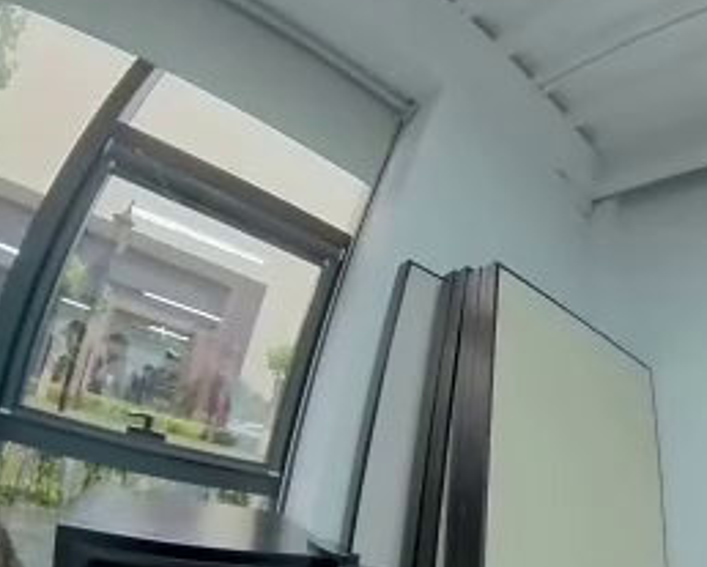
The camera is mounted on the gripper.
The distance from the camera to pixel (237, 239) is 5.0 feet.
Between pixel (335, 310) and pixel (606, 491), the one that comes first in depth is pixel (606, 491).
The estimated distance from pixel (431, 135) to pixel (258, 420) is 3.8 feet.
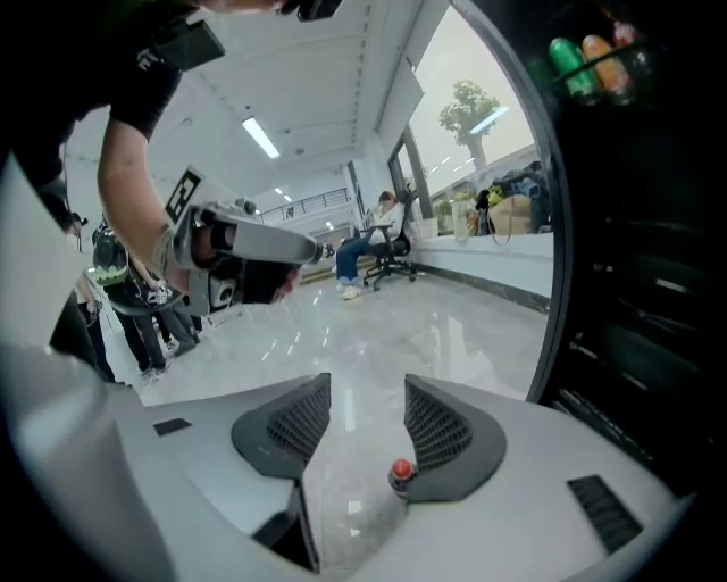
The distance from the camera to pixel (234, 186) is 10.1 feet.
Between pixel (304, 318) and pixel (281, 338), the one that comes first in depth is pixel (281, 338).
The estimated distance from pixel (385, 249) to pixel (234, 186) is 13.4 feet.
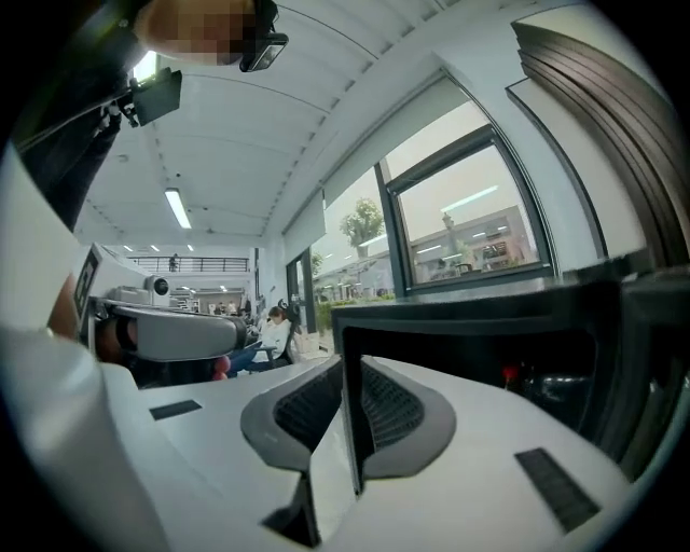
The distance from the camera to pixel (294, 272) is 9.9 feet.
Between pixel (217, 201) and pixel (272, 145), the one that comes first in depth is pixel (272, 145).
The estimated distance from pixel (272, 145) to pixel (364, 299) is 6.8 feet.
